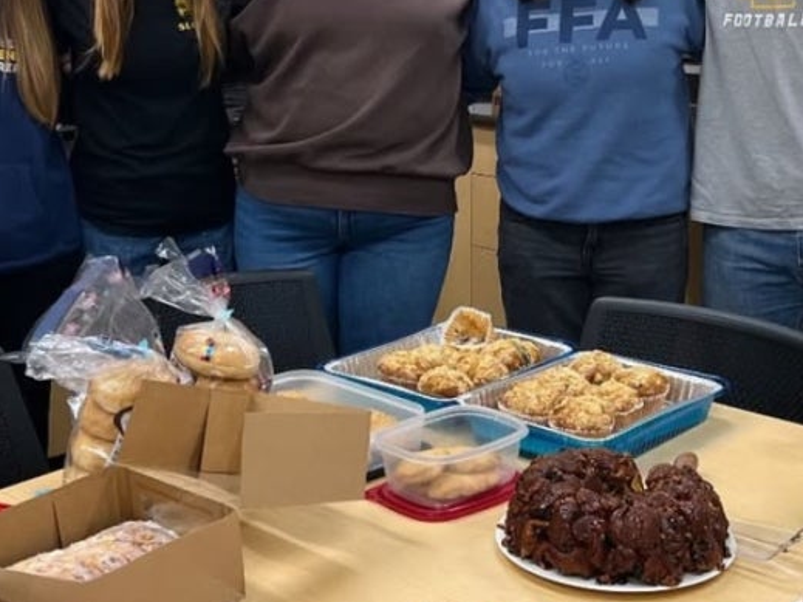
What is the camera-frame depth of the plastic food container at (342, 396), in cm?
189.0
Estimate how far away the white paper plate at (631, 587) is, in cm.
142.0
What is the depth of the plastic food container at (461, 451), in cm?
166.9
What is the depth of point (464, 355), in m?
1.994
